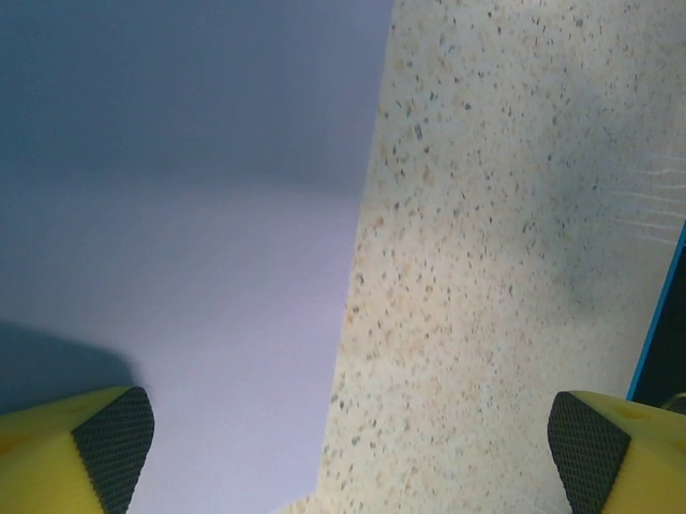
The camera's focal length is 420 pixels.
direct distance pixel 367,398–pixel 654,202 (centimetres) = 35.0
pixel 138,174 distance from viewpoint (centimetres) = 8.5
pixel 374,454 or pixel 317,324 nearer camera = pixel 317,324
